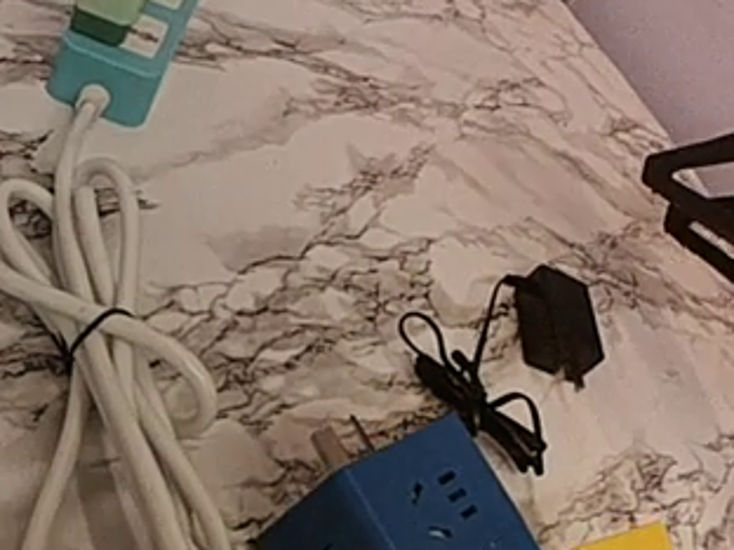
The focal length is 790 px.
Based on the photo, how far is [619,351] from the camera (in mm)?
449

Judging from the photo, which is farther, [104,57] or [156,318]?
[104,57]

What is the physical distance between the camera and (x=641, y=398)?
16.99 inches

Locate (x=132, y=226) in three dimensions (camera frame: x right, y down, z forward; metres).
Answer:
(-0.091, -0.020, 0.302)

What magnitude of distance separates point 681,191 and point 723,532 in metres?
0.19

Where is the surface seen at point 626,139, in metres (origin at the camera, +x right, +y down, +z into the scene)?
(0.224, -0.119, 0.659)

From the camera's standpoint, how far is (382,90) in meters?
0.48

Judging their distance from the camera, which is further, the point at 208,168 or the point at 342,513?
the point at 208,168

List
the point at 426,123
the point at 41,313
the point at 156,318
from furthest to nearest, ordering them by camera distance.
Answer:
1. the point at 426,123
2. the point at 156,318
3. the point at 41,313

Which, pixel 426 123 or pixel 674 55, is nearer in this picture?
pixel 426 123

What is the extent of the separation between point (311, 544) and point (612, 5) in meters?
0.75

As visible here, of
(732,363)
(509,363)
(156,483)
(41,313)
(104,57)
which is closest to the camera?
(156,483)

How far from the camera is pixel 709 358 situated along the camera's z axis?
509mm

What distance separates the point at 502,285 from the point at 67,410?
24.6cm

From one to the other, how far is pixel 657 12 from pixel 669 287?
383mm

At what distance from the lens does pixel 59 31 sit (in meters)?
0.37

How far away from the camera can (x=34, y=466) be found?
0.23m

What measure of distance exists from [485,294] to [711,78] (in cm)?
48.0

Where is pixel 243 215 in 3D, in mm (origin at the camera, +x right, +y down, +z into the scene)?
(-54, -27, 351)

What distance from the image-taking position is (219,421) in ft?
0.91

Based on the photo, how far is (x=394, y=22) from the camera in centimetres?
55.7

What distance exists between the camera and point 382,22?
1.798 ft

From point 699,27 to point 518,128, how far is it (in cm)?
33.4
